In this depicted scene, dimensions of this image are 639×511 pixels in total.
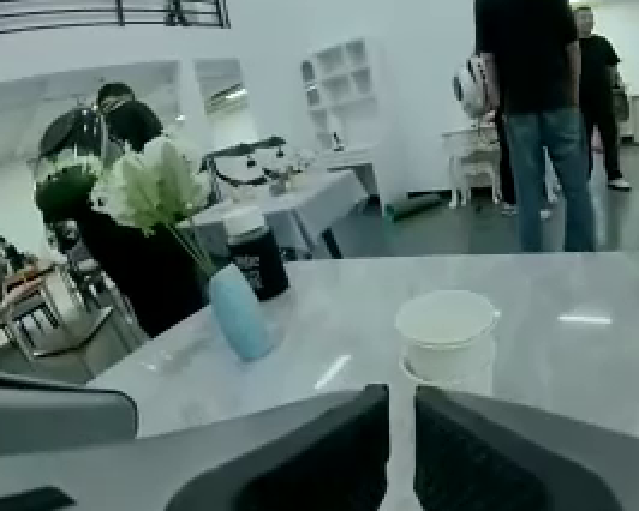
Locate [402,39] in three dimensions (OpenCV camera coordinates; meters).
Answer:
(0.754, -2.148, 3.152)

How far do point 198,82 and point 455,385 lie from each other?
15.867 feet

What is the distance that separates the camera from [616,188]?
8.075 feet

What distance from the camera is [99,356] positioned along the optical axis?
1.770m

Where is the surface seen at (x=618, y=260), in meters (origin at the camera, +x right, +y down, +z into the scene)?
(0.412, 0.017, 0.400)

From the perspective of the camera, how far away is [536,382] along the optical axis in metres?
0.283

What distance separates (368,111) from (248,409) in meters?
3.676

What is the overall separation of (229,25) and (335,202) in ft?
13.711

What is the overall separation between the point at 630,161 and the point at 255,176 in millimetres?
4248

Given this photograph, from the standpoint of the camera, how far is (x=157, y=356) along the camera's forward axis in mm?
558

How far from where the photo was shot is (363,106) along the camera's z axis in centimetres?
361.9

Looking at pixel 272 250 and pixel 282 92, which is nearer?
pixel 272 250

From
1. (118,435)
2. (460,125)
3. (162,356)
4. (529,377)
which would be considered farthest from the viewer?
(460,125)

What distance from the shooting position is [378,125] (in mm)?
3565

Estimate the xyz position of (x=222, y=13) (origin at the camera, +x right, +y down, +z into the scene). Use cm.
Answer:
(-145.7, -322.0, 436.0)

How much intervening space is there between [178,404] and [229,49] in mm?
4979

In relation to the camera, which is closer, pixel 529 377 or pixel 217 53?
pixel 529 377

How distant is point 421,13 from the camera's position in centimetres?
296.4

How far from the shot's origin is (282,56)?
156.59 inches

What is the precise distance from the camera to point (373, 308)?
0.514 meters

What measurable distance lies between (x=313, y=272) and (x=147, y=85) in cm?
472.7

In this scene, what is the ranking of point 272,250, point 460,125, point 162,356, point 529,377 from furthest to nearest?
point 460,125, point 272,250, point 162,356, point 529,377

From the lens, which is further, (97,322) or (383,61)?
(383,61)
